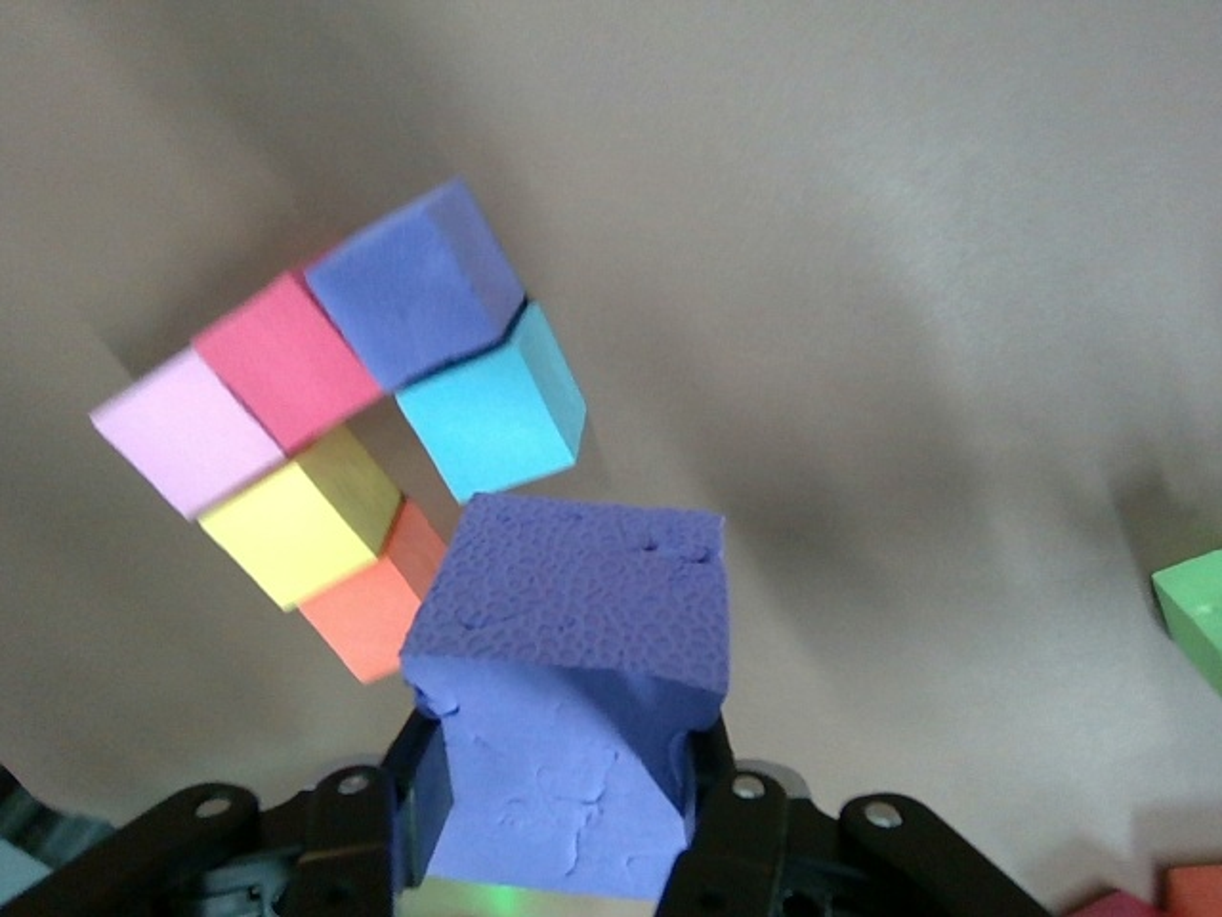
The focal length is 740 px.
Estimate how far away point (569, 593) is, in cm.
14.8
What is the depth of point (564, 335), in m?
0.360
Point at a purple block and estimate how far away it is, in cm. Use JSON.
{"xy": [176, 425], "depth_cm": 32.6}
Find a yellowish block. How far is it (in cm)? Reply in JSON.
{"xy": [308, 526], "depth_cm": 34.9}
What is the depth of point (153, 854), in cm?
9.6
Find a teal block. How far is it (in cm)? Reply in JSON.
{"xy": [499, 419], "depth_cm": 32.1}
